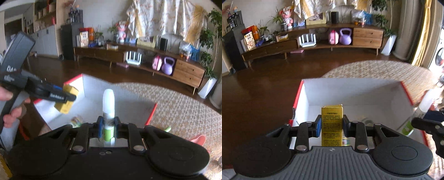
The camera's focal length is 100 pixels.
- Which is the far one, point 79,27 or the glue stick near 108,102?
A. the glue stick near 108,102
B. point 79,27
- B
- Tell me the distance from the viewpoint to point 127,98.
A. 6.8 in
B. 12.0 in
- B
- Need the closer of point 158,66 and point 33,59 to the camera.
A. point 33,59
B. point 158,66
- B
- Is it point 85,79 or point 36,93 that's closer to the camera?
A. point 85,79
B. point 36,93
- B
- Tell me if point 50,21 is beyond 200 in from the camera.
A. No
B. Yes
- A
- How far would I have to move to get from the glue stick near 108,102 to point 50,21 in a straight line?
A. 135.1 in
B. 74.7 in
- A
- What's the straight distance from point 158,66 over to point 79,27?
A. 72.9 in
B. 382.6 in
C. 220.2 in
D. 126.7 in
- A
